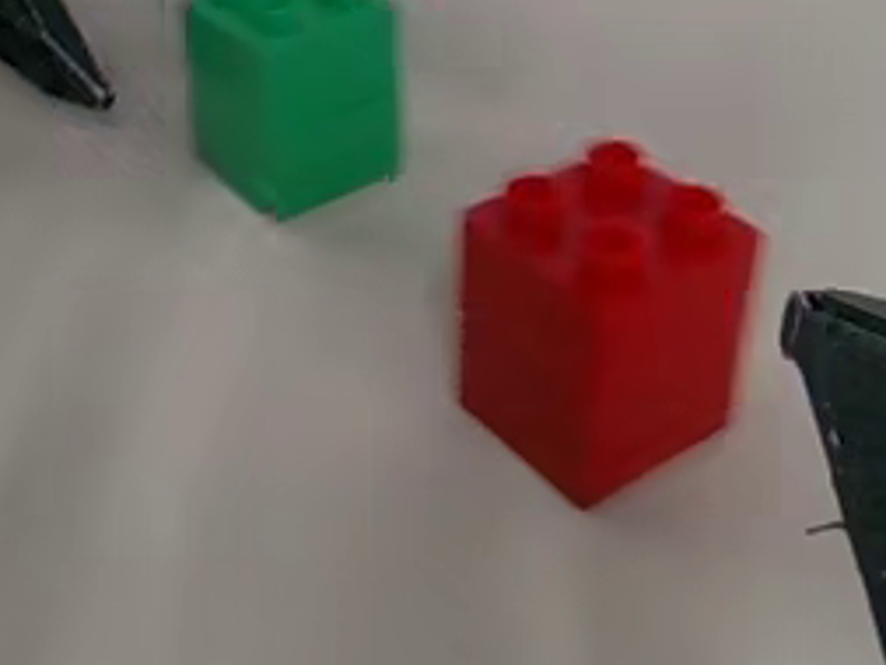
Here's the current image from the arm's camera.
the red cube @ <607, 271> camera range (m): 0.183
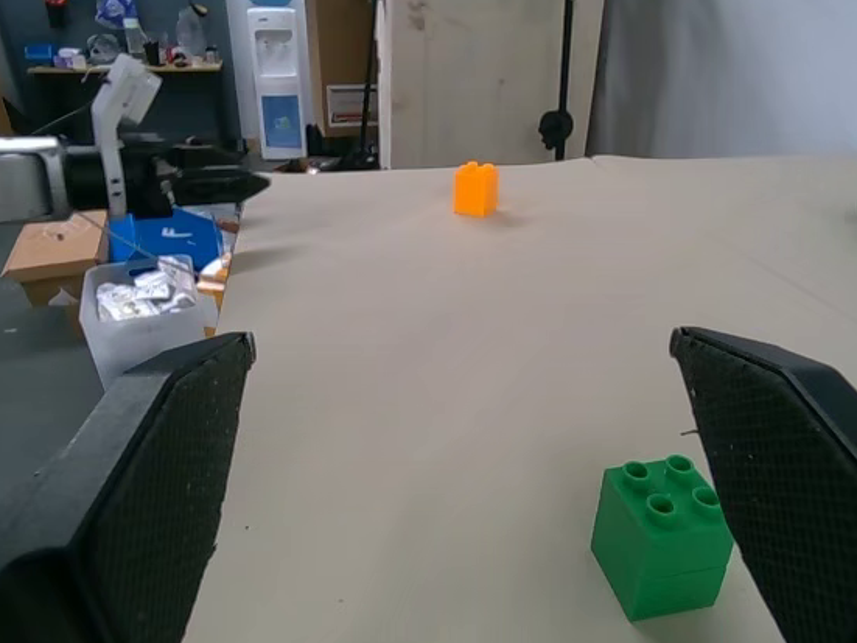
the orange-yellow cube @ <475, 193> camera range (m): 0.552
